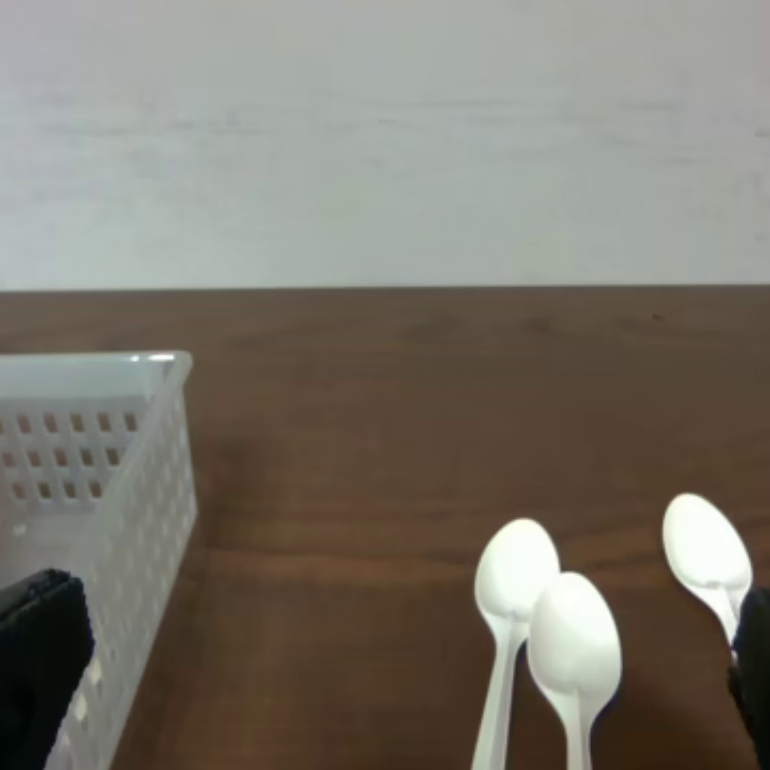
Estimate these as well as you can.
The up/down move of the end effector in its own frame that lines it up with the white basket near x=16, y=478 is 4.7 inches down.
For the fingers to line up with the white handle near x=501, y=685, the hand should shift 1.5 inches to the right.
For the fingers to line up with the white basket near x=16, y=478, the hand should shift 7.9 inches to the left.
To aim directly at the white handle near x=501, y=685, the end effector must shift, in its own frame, down.
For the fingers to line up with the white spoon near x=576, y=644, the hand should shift 2.7 inches to the right.
